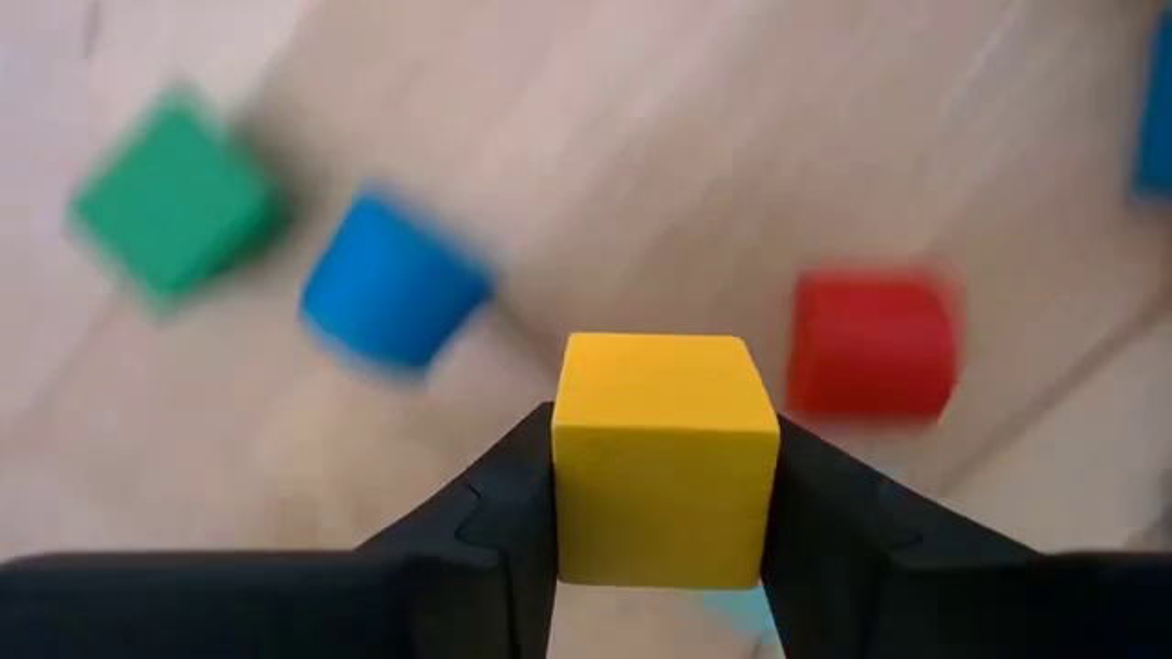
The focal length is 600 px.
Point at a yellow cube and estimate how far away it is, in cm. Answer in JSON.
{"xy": [665, 420], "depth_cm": 7.9}
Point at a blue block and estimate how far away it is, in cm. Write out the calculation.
Pixel: (396, 290)
Edge pixels: (329, 249), (457, 328)
Size in pixels = √((457 - 329)² + (328 - 249)²) = 150 px
Physical size ≈ 3.3 cm
Distance from the camera = focal length × physical size / size in pixels = 600 × 3.3 / 150 = 13.2 cm
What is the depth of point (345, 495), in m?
0.16
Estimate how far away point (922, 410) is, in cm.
12.6
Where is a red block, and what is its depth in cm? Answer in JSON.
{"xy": [872, 354], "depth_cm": 12.3}
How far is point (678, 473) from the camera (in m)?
0.08
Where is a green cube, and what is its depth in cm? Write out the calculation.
Pixel: (176, 209)
Edge pixels: (117, 262), (237, 146)
Size in pixels = √((237 - 117)² + (262 - 146)²) = 167 px
Physical size ≈ 3.7 cm
Distance from the camera = focal length × physical size / size in pixels = 600 × 3.7 / 167 = 13.3 cm
